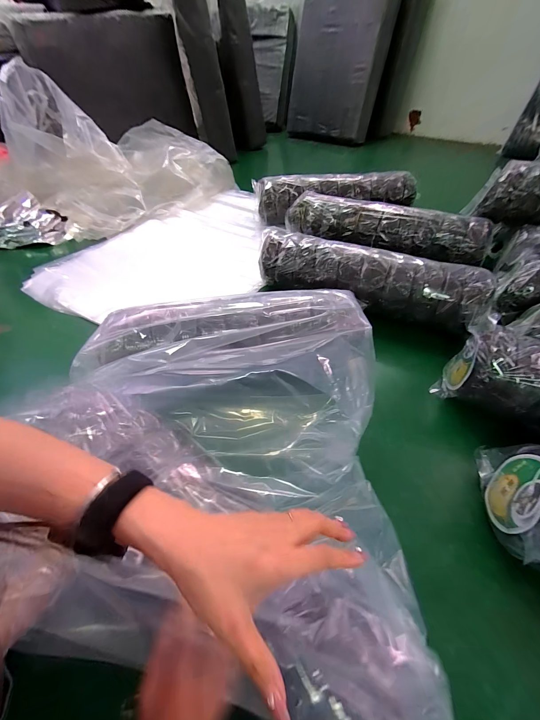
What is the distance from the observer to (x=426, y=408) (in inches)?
27.03

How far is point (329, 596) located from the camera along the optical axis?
0.336 metres

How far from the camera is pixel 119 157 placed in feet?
4.852

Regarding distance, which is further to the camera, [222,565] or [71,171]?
[71,171]

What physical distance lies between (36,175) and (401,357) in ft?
6.227

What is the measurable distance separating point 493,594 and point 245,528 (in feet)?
1.582

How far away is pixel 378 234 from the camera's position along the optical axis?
1.014m

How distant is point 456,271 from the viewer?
2.434ft

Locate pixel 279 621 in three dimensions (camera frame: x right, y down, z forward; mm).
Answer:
(11, 304, 321)

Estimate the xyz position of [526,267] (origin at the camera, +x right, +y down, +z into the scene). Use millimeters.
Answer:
(706, -255, 760)

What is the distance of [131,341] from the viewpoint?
0.656 meters

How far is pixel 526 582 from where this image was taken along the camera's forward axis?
1.425 feet

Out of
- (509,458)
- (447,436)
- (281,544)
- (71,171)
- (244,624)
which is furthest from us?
(71,171)

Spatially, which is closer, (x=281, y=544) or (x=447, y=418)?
(x=281, y=544)

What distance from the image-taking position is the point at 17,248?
4.561 ft

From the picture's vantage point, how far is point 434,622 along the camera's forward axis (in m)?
0.426

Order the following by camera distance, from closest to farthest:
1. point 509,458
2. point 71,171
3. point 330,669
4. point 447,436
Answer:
point 330,669, point 509,458, point 447,436, point 71,171

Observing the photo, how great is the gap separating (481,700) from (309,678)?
0.989 feet

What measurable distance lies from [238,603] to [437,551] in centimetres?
45.0

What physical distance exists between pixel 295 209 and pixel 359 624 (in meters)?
1.215

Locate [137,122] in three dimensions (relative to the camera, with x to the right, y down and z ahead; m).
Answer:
(-0.839, -1.508, 1.748)

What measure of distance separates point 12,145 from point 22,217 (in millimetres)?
317

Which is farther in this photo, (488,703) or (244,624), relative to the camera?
(488,703)
